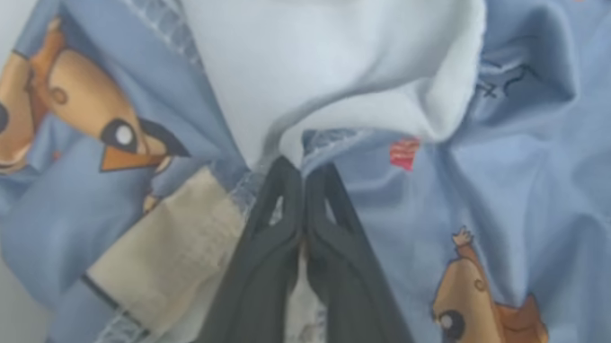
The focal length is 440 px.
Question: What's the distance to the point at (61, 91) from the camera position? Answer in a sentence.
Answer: Seen from the camera, the point at (61, 91) lies at a depth of 9.9 cm.

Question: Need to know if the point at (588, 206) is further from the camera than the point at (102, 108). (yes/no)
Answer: yes

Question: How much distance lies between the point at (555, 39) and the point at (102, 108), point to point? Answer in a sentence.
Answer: The vector from the point at (555, 39) to the point at (102, 108) has a length of 10.2 cm.

